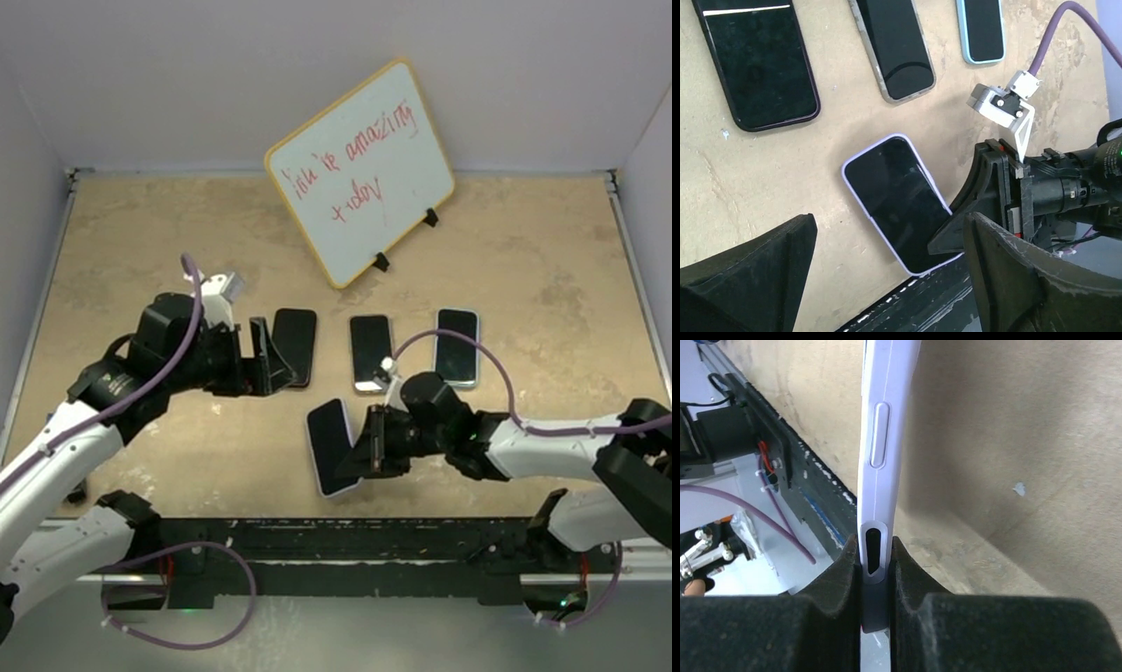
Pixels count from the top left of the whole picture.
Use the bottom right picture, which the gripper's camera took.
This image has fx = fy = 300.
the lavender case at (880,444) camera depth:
8.4 cm.
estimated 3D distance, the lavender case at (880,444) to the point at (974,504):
7.6 cm.
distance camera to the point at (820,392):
22.7 cm.
